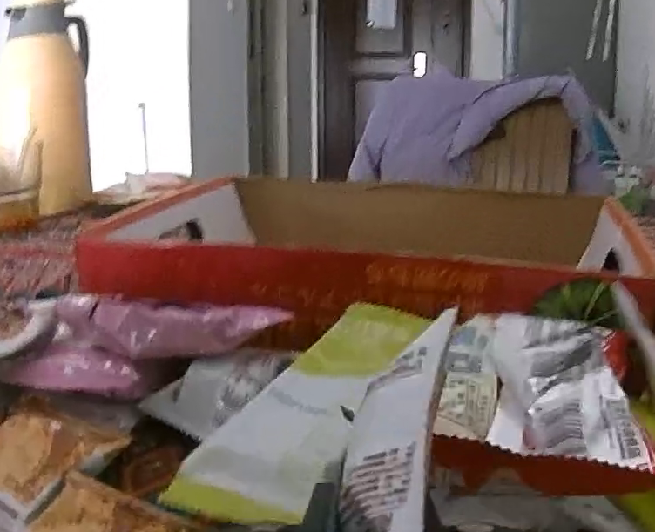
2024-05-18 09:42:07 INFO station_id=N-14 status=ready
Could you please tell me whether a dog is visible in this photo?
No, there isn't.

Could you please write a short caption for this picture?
Assorted snack packets lie in front of an open cardboard box in a room.

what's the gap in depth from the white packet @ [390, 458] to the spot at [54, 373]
Roughly 157mm farther from the camera.

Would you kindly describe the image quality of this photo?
The image is rather soft and grainy, with an overexposed bright area at the upper left.

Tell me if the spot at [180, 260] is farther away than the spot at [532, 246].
no

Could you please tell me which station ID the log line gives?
The log line gives the station ID as N-14.

